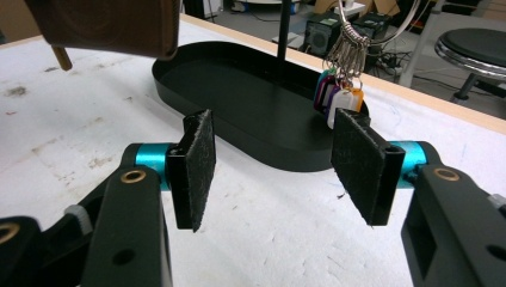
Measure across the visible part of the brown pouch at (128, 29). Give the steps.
Real size ~ 10.4 cm
Opposite edges: (39, 29), (177, 29)
Apparent size = 177 - 39 = 138 px
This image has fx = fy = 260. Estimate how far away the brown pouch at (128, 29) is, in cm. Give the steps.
Depth = focal length * real size / apparent size = 260 * 10.4 / 138 = 19.6 cm
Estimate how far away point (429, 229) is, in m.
0.07
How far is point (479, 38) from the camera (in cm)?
85.4
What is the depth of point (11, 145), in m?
0.28
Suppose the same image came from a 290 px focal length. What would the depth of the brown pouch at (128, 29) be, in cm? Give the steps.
Depth = focal length * real size / apparent size = 290 * 10.4 / 138 = 21.9 cm
